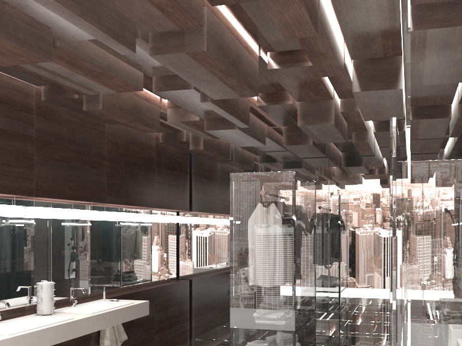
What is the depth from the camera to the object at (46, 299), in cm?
418.4
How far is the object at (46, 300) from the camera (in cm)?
417.7
